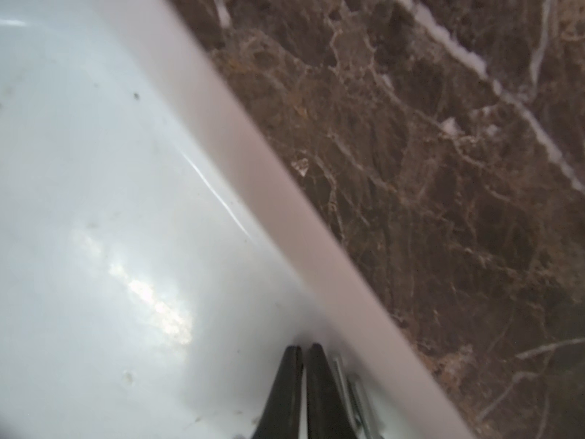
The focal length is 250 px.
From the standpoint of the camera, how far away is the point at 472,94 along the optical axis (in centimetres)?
9.8

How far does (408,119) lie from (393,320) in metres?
0.078

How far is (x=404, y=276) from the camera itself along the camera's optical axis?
0.338 ft

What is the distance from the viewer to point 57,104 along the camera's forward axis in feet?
0.259

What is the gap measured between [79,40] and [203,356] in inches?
4.15

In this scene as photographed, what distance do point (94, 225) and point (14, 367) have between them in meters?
0.053

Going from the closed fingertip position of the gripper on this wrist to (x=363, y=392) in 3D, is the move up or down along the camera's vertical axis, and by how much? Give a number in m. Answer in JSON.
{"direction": "down", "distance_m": 0.018}

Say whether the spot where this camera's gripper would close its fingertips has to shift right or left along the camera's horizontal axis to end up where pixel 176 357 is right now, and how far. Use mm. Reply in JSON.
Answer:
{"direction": "left", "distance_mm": 46}

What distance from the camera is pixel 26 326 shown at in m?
0.085

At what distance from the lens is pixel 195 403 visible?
0.095 m

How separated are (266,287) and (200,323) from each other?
2.7 centimetres

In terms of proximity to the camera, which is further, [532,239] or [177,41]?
[532,239]

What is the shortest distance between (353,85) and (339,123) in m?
0.014

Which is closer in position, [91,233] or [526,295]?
[91,233]

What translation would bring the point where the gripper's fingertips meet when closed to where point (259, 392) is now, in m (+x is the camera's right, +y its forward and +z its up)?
(-0.017, 0.003, -0.013)

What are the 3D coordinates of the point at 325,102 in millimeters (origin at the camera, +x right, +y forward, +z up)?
(12, 91, 40)

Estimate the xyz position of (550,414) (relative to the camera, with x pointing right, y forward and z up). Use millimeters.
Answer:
(133, 122, -94)

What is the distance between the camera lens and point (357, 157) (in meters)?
0.095

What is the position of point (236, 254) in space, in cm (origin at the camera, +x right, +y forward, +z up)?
(-2.0, 9.1, -1.2)

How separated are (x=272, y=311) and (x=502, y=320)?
0.108 meters

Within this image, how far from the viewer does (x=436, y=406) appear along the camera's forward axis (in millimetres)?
113

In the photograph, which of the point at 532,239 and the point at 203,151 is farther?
the point at 532,239

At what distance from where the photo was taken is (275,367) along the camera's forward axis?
98mm

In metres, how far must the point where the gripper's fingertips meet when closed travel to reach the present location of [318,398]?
0.027

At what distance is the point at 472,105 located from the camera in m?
0.098
